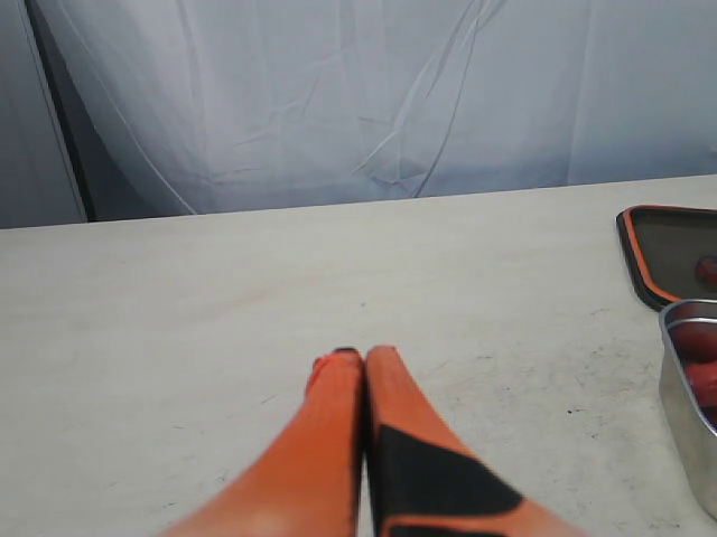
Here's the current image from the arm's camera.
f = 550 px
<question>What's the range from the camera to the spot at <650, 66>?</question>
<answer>72.3 cm</answer>
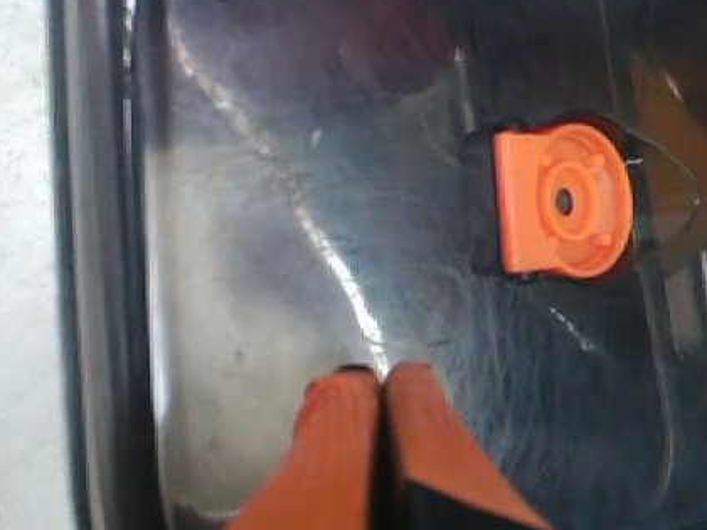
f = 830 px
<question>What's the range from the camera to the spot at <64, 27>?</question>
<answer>17.4 cm</answer>
